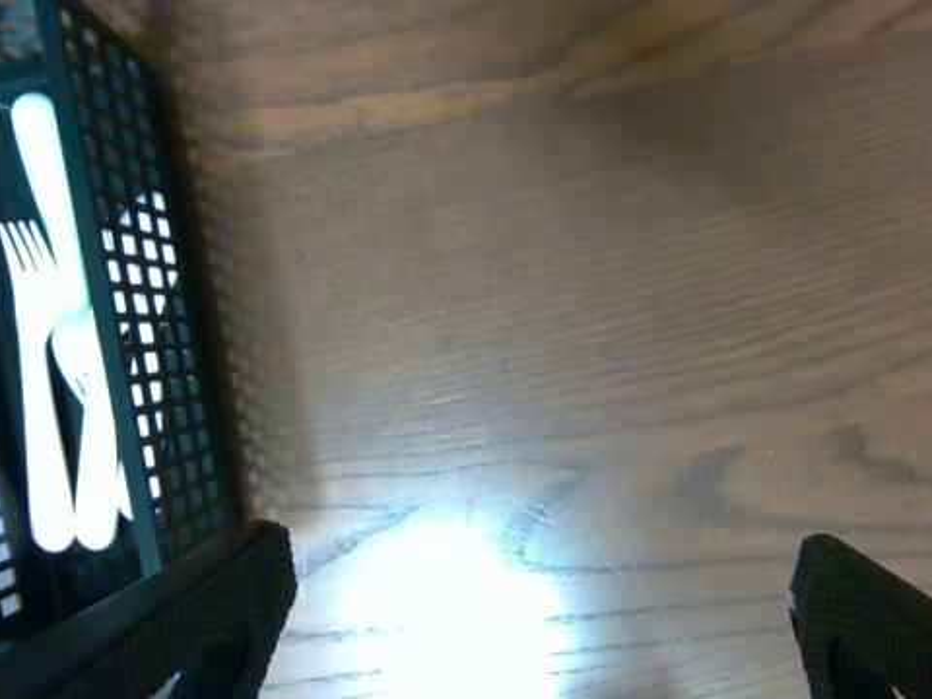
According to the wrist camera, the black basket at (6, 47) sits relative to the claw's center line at 77 mm up.
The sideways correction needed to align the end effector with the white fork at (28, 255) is 244 mm left.
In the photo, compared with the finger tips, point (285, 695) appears lower.
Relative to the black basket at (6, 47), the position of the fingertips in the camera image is lower.
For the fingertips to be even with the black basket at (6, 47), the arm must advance 245 mm.
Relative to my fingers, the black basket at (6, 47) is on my left.
